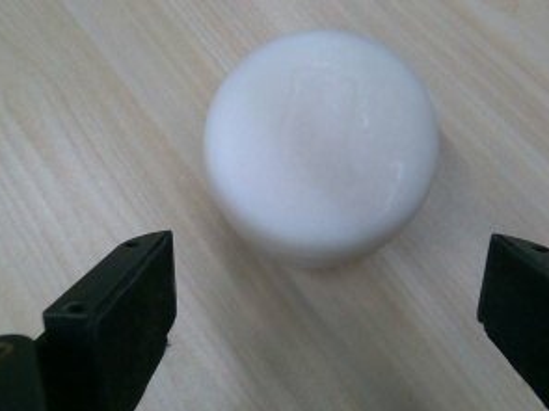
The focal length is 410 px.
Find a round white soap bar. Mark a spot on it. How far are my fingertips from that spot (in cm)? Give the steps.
Where the fingertips would meet: pixel (319, 246), depth ≈ 11.2 cm
Round white soap bar: pixel (322, 162), depth ≈ 10.2 cm
Ahead = object depth - fingertip depth = 10.2 - 11.2 = -1.0 cm
Right of the fingertips ≈ 0.0 cm
Down from the fingertips ≈ -2.2 cm
Total distance = sqrt(ahead^2 + right^2 + down^2) = sqrt((-1.0)^2 + 0.0^2 + (-2.2)^2) = 2.4 cm
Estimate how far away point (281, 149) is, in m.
0.103
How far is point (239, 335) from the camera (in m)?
0.133
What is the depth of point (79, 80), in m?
0.149
